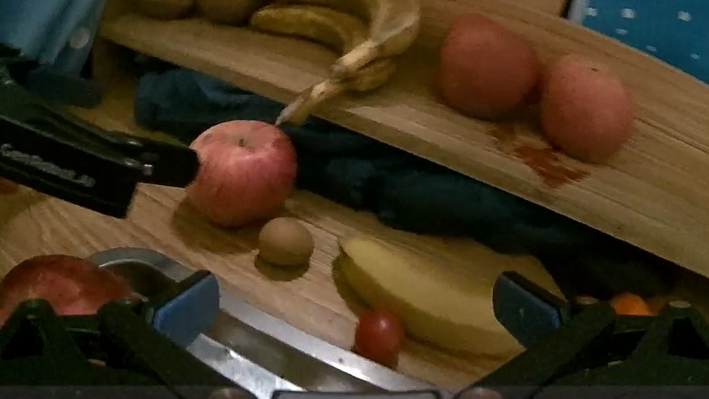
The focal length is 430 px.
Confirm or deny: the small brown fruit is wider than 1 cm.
yes
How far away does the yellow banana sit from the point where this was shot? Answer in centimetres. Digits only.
18.8
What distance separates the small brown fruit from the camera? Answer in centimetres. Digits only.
21.9
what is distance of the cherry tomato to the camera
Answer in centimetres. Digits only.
18.0
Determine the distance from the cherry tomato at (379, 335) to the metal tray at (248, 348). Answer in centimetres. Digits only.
5.9
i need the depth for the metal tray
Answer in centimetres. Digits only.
17.6
